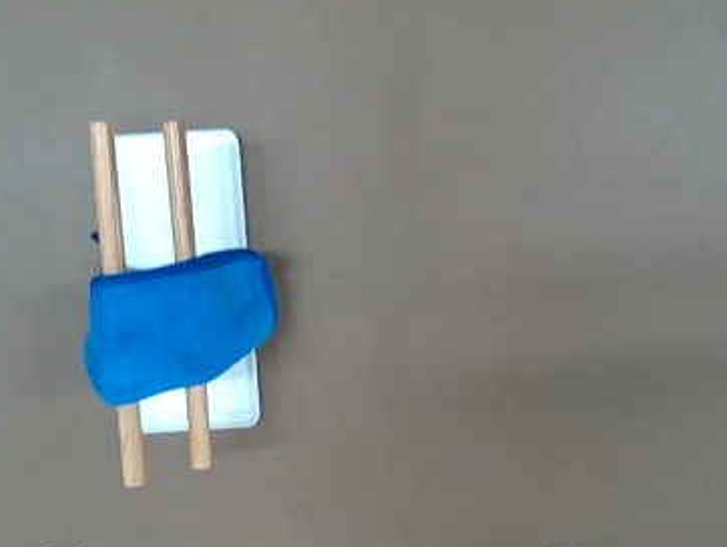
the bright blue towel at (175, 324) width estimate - 8.2 cm
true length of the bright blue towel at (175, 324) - 13.8 cm
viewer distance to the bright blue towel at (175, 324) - 52.6 cm
